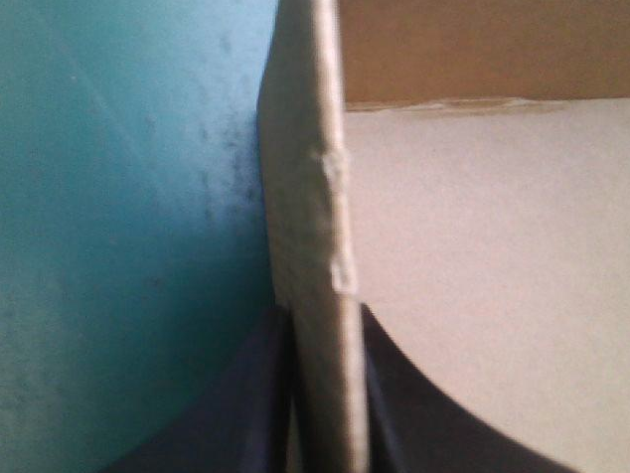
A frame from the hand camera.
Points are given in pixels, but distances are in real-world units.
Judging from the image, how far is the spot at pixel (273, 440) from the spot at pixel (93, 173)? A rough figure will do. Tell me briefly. Somewhere around 11 centimetres.
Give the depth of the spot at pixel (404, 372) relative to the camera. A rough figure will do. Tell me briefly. The camera is 9 centimetres from the spot at pixel (404, 372).
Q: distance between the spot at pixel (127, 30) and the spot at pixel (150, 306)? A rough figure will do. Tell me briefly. roughly 9 centimetres
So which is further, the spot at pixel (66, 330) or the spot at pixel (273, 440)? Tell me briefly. The spot at pixel (66, 330) is the more distant one.
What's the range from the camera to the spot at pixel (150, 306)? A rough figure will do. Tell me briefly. The camera is 16 centimetres from the spot at pixel (150, 306).
